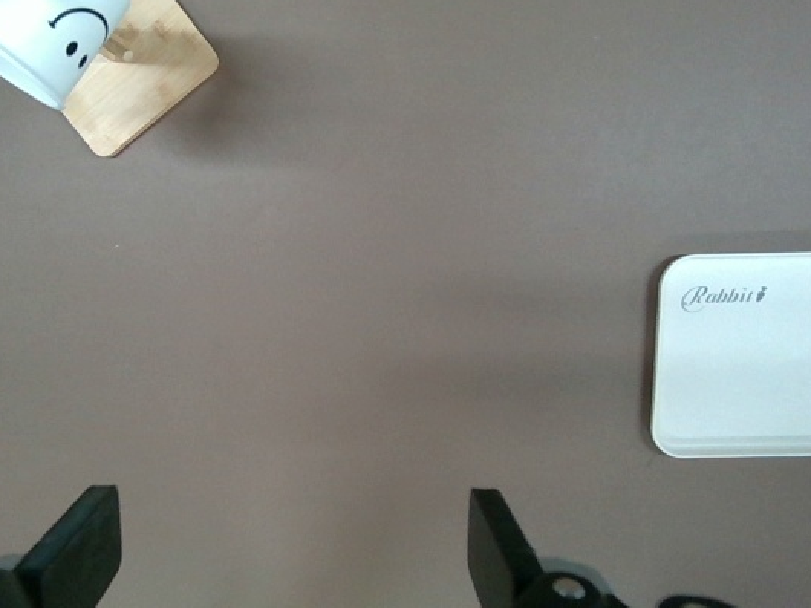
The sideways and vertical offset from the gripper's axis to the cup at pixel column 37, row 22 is 15.3 centimeters to the left and 19.9 centimeters up.
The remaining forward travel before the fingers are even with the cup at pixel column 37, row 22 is 17.9 centimeters.
